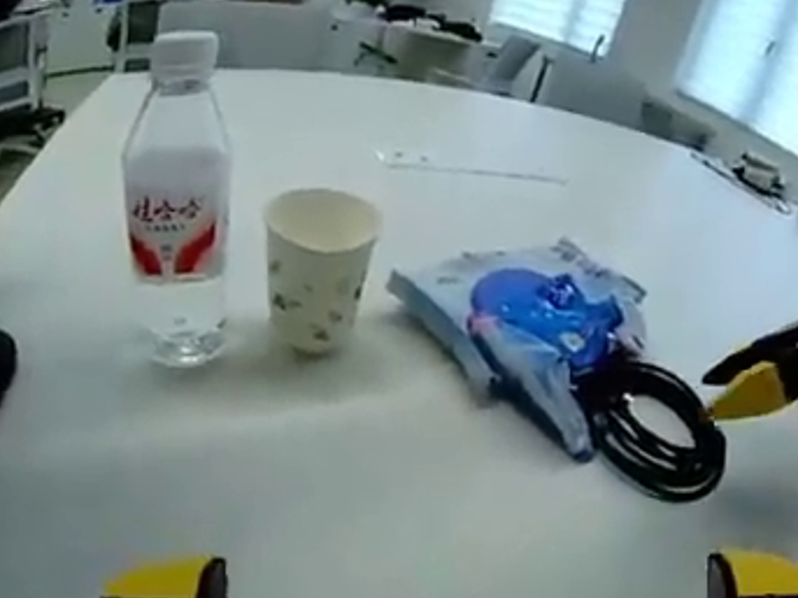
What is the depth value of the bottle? 17.2 cm from the camera.
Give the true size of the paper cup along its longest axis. About 9.4 cm.
